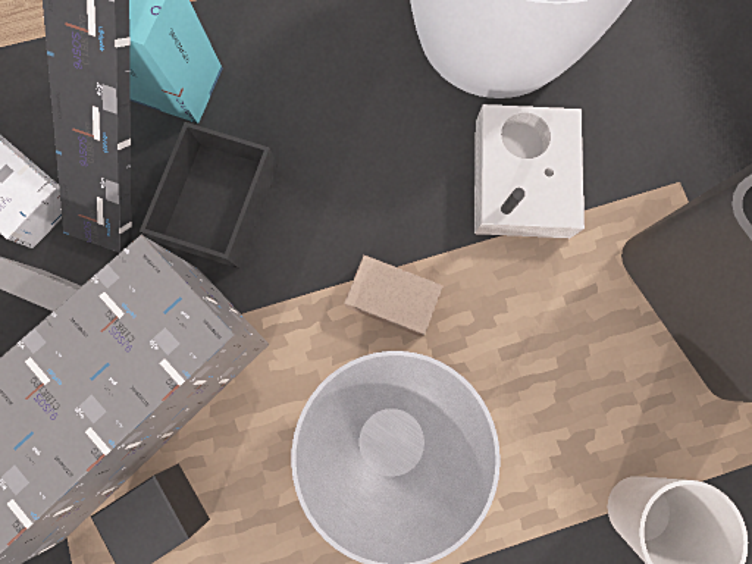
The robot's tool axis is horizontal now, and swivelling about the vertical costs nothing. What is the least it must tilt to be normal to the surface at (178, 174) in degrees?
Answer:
0 degrees
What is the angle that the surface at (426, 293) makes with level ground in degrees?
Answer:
0 degrees
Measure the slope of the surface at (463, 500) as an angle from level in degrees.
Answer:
65 degrees
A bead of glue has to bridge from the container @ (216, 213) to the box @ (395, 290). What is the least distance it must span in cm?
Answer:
10.3 cm
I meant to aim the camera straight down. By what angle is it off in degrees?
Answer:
10 degrees
